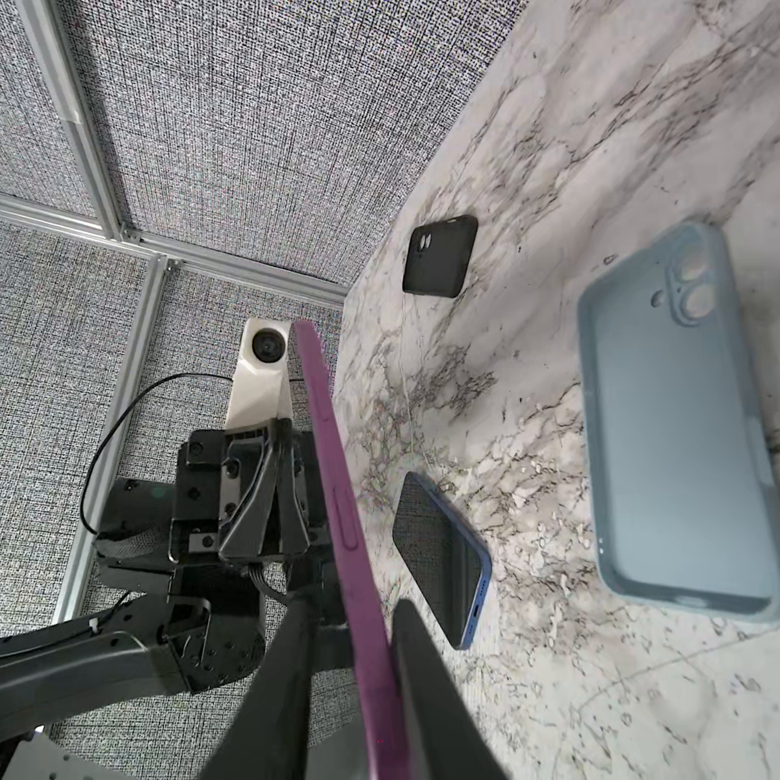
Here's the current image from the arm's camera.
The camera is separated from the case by 18.4 centimetres.
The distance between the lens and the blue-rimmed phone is 33.9 centimetres.
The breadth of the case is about 7.7 centimetres.
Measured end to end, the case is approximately 15.3 centimetres.
